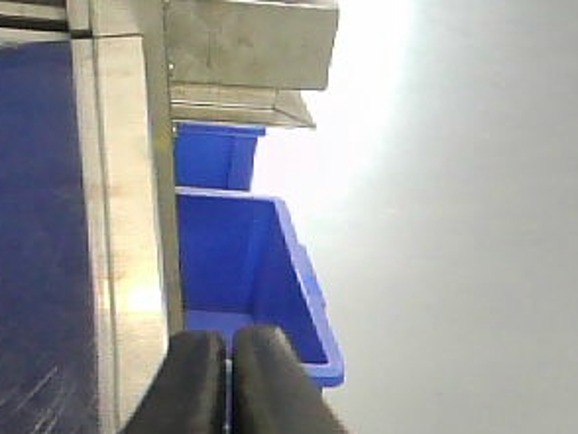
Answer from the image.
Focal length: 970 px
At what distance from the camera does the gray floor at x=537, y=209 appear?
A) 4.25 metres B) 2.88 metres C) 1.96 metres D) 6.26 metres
C
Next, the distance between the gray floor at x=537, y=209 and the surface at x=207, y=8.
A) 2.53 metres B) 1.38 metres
B
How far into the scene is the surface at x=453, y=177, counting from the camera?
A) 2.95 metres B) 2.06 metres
B
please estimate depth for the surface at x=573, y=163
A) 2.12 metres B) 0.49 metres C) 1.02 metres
A
